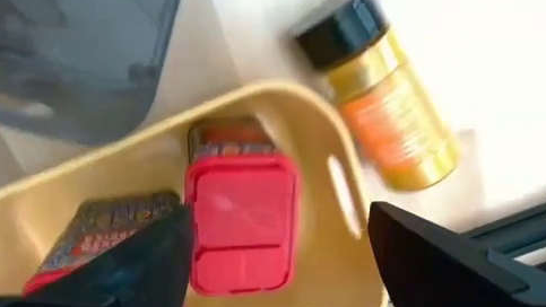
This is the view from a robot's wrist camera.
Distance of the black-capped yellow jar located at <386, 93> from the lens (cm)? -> Approximately 19.2 centimeters
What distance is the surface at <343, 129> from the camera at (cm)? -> Approximately 15.3 centimeters
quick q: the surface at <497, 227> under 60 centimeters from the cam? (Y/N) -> Y
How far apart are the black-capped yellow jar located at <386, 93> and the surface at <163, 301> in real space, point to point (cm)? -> Approximately 15.4 centimeters
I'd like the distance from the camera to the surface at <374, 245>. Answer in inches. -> Approximately 4.1 inches
